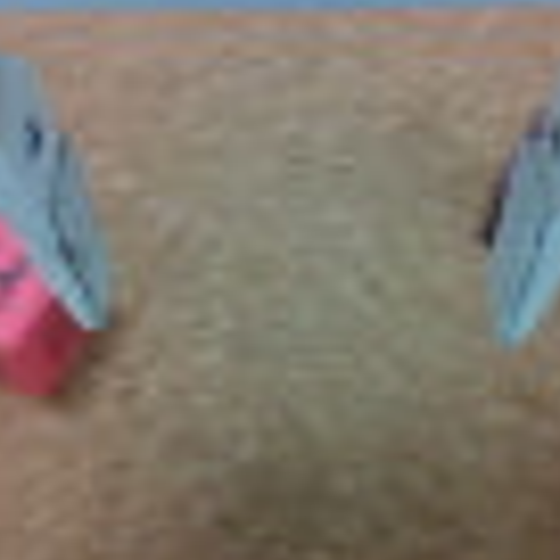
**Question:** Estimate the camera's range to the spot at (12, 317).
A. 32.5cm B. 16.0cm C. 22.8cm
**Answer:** C

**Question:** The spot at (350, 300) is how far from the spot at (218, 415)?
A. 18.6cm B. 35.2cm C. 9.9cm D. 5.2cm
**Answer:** D

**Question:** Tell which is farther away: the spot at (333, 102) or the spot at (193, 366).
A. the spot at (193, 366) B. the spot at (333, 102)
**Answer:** B

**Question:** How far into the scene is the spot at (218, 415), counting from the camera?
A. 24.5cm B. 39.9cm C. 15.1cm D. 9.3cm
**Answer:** A

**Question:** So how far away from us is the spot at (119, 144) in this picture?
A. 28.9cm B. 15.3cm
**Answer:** A

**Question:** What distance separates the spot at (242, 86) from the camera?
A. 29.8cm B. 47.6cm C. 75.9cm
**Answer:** A

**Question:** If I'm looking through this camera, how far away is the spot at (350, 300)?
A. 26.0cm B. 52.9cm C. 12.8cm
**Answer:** A

